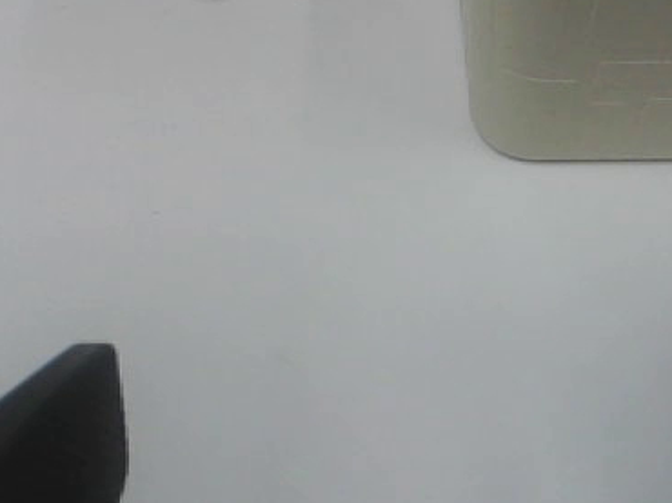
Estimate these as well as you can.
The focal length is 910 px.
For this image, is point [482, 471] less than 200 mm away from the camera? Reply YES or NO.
NO

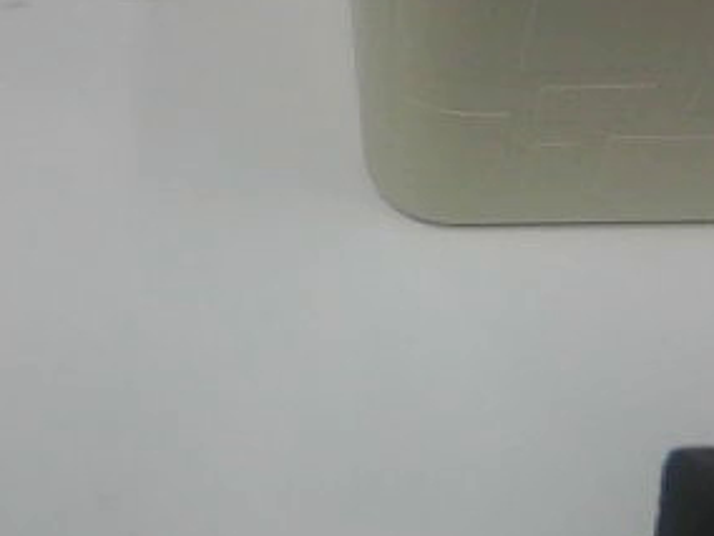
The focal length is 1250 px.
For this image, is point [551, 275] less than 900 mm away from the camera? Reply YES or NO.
YES

